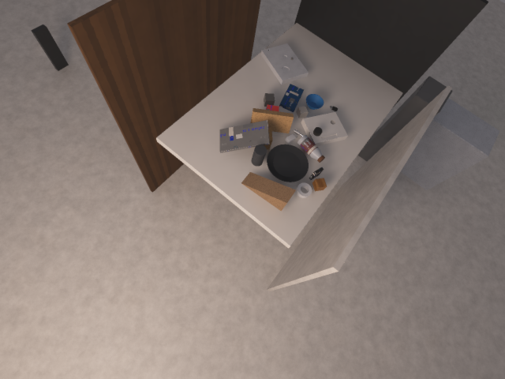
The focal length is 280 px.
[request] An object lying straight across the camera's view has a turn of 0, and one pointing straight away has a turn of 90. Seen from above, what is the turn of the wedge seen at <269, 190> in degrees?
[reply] around 35 degrees
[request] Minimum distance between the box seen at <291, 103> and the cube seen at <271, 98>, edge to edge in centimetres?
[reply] around 2.8 cm
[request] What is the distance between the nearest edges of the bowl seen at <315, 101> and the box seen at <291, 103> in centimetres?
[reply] around 2.9 cm
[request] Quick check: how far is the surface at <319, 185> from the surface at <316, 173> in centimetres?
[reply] around 4.5 cm
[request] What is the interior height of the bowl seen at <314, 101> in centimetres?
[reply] around 2.9 cm
